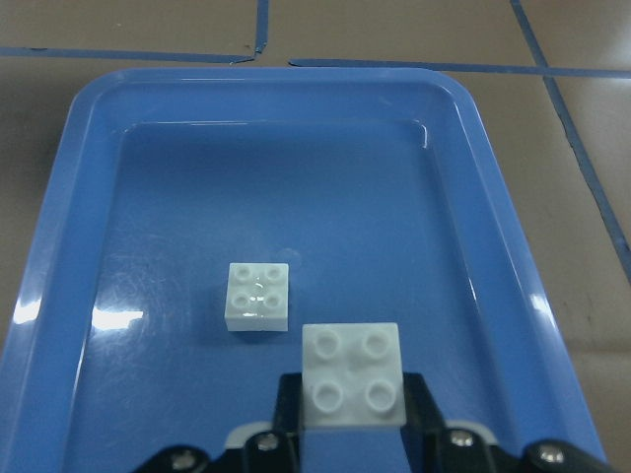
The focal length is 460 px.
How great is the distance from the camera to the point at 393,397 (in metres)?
0.14

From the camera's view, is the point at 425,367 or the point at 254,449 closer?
the point at 254,449

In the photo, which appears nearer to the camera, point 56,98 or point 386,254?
point 386,254

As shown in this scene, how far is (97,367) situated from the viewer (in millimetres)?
234

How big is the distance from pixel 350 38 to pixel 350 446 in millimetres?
321

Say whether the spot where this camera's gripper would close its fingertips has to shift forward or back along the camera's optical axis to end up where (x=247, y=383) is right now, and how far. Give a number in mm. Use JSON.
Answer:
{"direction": "forward", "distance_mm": 74}

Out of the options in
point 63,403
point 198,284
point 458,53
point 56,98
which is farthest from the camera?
point 458,53

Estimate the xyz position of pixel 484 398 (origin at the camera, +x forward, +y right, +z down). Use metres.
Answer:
(0.238, 0.087, 0.084)

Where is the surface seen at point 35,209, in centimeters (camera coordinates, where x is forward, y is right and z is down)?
(28.3, -17.5, -1.7)

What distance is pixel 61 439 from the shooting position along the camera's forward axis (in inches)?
8.44

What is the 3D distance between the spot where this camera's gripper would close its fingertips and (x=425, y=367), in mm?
97

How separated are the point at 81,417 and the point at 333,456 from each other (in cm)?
12.3

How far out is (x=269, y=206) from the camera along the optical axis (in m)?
0.29

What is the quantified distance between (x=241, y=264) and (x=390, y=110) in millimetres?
171

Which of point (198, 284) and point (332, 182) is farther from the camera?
point (332, 182)

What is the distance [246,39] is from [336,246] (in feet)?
0.69

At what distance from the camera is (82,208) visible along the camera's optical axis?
268 millimetres

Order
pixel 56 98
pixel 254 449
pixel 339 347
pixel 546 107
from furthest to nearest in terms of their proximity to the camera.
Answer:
pixel 546 107 > pixel 56 98 > pixel 339 347 > pixel 254 449

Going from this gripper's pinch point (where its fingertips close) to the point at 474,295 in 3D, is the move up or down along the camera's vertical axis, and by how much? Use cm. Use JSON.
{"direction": "up", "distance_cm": 2.3}

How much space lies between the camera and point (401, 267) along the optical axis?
10.85 inches

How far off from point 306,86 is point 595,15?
0.32 meters

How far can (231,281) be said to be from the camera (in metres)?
0.24

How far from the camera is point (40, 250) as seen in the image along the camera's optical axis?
23.6cm

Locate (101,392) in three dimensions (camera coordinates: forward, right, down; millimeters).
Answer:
(228, -108, 78)

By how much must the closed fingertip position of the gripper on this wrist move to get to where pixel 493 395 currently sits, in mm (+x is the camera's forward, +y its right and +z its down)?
(79, 80, 25)

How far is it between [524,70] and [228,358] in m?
0.33

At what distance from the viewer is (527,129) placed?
0.35 meters
